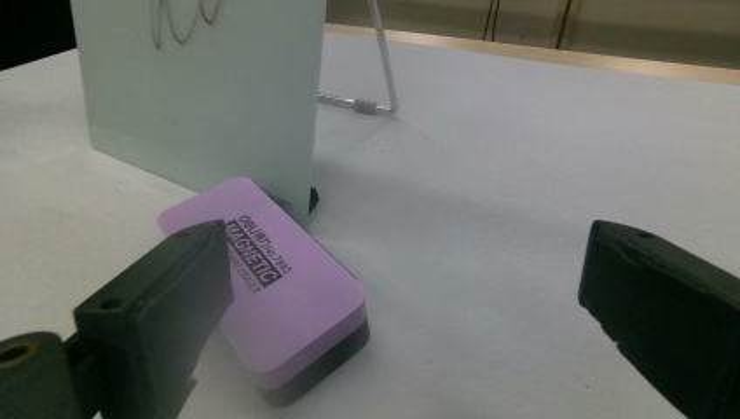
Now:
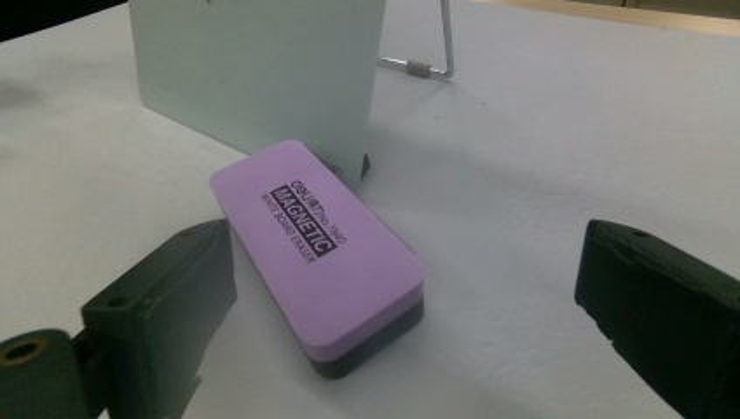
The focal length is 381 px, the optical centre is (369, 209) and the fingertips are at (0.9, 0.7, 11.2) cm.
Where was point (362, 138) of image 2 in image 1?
[307, 173]
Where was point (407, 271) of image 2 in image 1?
[348, 295]
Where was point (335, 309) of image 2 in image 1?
[280, 336]
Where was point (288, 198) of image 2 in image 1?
[236, 232]
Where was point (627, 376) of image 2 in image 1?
[555, 379]
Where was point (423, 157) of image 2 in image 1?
[369, 189]
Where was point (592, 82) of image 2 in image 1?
[525, 115]
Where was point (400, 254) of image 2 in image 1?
[342, 279]
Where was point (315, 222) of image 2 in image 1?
[261, 254]
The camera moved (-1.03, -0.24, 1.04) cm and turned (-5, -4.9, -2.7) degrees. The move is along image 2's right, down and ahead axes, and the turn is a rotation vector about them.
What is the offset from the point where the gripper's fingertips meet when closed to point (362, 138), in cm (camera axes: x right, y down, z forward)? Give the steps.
In image 1: (307, 173)
Lens distortion: small
Corrected for the turn = (307, 173) rotated by (5, 4.9, 2.7) degrees = (342, 137)
Parallax in x = 342 - 362 = -20 px
Pixels from centre = 342 - 369 = -27 px
Depth = (focal length * move right - pixels from centre * move ahead) / parallax = (381 * (-1.03) - (-27) * 1.04) / (-20) = (-392.43 - (-28.08)) / (-20) = -364.35 / (-20) = 18.2 cm
Right of the camera = (x - centre x) * depth / focal length = (362 - 369) * 18.2 / 381 = -0.3 cm
Down from the camera = (y - centre y) * depth / focal length = (138 - 209) * 18.2 / 381 = -3.4 cm
Offset = (right, down, depth) - fingertips = (-0.3, -3.4, 18.2) - (0.9, 0.7, 11.2) = (-1.2, -4.1, 7.0) cm
Between the fingers? no
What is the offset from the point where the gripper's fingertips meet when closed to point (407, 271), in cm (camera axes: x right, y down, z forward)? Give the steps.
In image 1: (348, 295)
Lens distortion: small
Corrected for the turn = (348, 295) rotated by (5, 4.9, 2.7) degrees = (378, 260)
Parallax in x = 378 - 407 = -29 px
Pixels from centre = 378 - 369 = 9 px
Depth = (focal length * move right - pixels from centre * move ahead) / parallax = (381 * (-1.03) - 9 * 1.04) / (-29) = (-392.43 - 9.36) / (-29) = -401.79 / (-29) = 13.9 cm
Right of the camera = (x - centre x) * depth / focal length = (407 - 369) * 13.9 / 381 = 1.4 cm
Down from the camera = (y - centre y) * depth / focal length = (271 - 209) * 13.9 / 381 = 2.3 cm
Offset = (right, down, depth) - fingertips = (1.4, 2.3, 13.9) - (0.9, 0.7, 11.2) = (0.5, 1.6, 2.7) cm
Between the fingers? no
